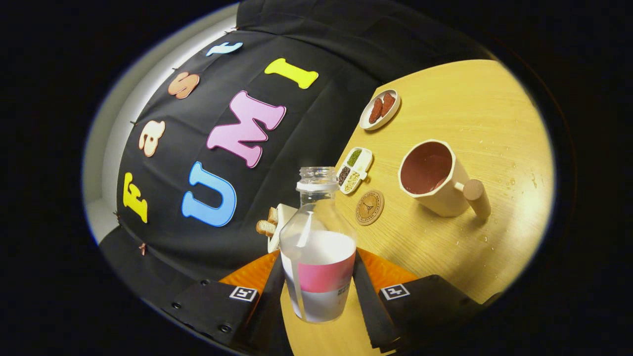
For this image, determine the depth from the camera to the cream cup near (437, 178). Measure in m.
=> 0.199 m
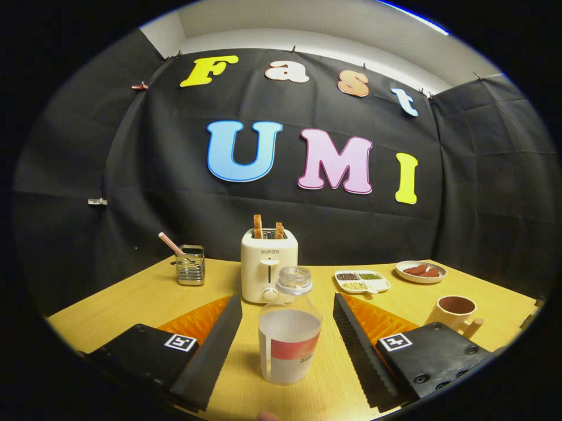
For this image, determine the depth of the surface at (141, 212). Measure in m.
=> 0.644 m
